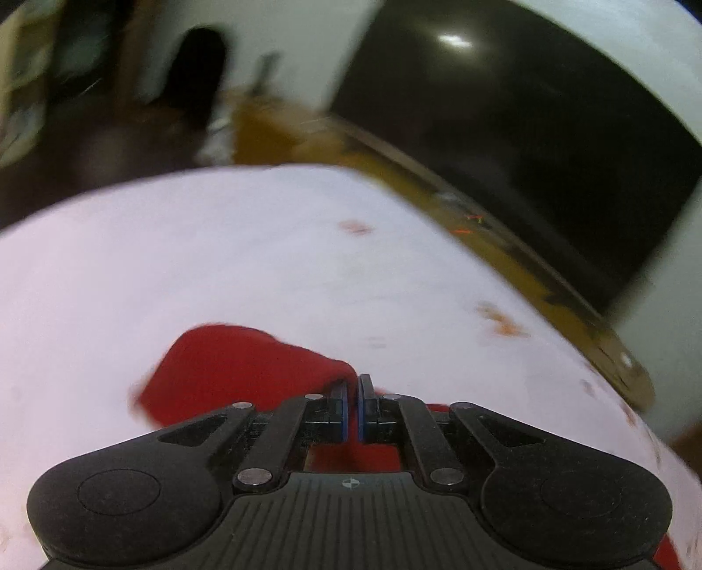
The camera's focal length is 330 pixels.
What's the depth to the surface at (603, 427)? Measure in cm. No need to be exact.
40
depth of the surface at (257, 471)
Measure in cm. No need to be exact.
6
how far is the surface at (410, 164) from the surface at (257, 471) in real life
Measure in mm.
1054
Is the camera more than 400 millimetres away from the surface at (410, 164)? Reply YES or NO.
YES
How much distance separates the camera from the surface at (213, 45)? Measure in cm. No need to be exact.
132
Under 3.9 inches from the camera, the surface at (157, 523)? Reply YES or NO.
YES
